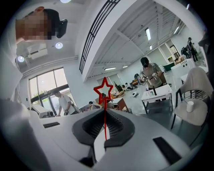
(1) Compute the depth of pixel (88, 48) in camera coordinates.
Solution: The distance from the camera to pixel (88, 48) comes out to 2.11 m.
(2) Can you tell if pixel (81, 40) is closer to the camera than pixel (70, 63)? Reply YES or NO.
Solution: YES.
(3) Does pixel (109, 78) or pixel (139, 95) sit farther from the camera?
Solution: Out of pixel (109, 78) and pixel (139, 95), the one further from the camera is pixel (109, 78).
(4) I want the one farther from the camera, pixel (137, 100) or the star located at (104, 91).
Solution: Given pixel (137, 100) and the star located at (104, 91), the farther one from the lens is the star located at (104, 91).
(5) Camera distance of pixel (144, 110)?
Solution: The camera is separated from pixel (144, 110) by 1.41 m.
